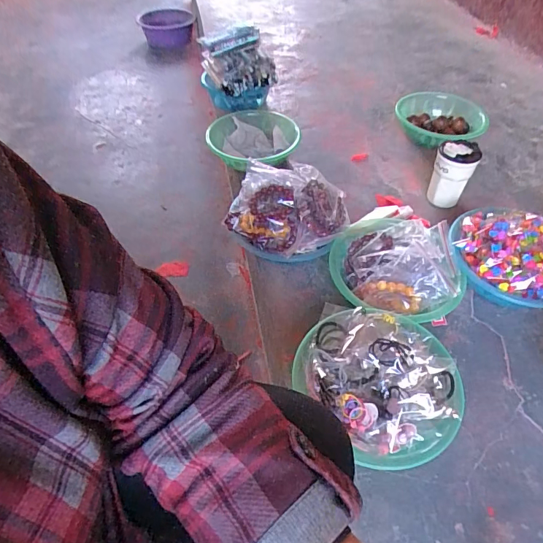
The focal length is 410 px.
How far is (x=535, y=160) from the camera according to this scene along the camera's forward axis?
107.3 centimetres

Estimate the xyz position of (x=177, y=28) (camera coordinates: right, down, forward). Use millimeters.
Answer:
(-467, -1208, 2016)

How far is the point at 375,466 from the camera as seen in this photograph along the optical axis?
52.8 cm

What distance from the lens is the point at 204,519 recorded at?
26.8 centimetres

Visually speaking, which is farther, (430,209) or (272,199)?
(430,209)

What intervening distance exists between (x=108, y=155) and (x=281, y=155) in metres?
0.850

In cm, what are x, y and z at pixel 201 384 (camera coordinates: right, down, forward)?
(-5.2, 8.4, 30.2)

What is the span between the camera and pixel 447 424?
1.790 ft

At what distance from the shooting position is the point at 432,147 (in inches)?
41.08

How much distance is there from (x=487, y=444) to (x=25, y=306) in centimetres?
64.1

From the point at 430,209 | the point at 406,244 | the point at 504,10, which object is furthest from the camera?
the point at 504,10

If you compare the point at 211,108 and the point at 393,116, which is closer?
the point at 393,116

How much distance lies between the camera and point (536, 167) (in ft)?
3.439

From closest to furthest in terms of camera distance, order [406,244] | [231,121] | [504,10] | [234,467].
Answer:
[234,467], [406,244], [231,121], [504,10]

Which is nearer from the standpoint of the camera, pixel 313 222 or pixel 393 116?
pixel 313 222

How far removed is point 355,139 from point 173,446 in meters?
1.040

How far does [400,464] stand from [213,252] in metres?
0.782

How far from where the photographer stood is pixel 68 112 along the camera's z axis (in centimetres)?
173.4

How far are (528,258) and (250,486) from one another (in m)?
0.652

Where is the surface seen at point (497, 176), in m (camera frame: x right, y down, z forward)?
(0.565, -0.238, 1.014)

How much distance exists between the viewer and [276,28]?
212.0cm

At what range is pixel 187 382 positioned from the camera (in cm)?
29.8

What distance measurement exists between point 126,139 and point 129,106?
0.782 feet
